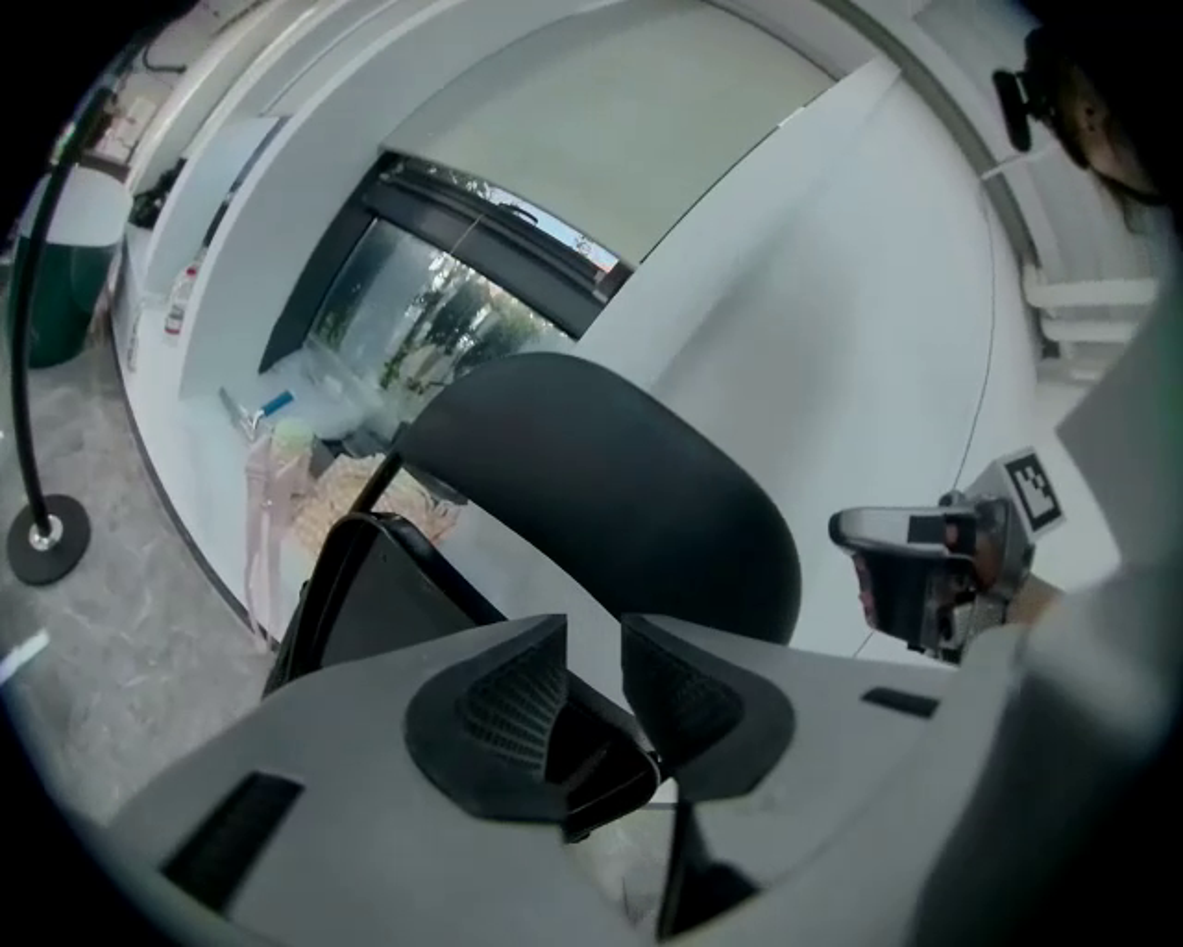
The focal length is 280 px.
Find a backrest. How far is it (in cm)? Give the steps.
Position in the image: (561, 448)
Edge pixels: (568, 572), (679, 419)
Span in pixels = √((679 - 568)² + (572 - 419)²) = 189 px
Actual span ≈ 17.6 cm
Distance from the camera = focal length × actual span / span in pixels = 280 × 17.6 / 189 = 26.1 cm
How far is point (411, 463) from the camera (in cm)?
25.9
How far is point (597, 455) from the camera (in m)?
0.251
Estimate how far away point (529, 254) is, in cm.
49.7
